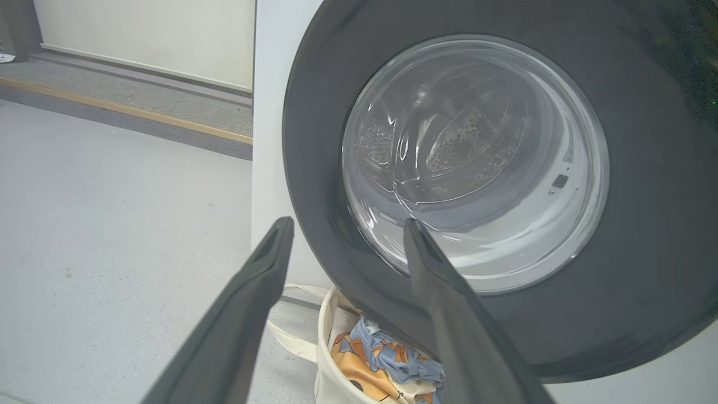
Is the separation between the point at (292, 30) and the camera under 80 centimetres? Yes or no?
Yes.
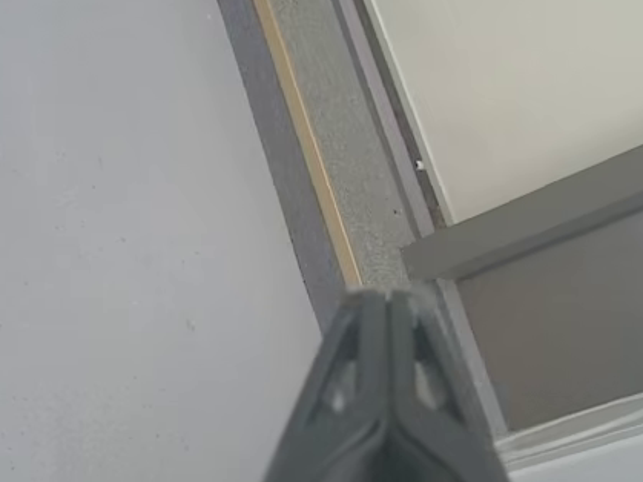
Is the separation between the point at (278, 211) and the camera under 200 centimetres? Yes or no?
Yes.
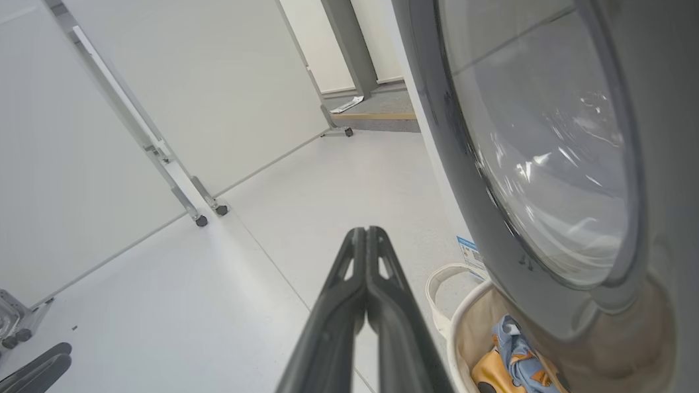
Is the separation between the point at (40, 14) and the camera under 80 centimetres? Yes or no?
No.
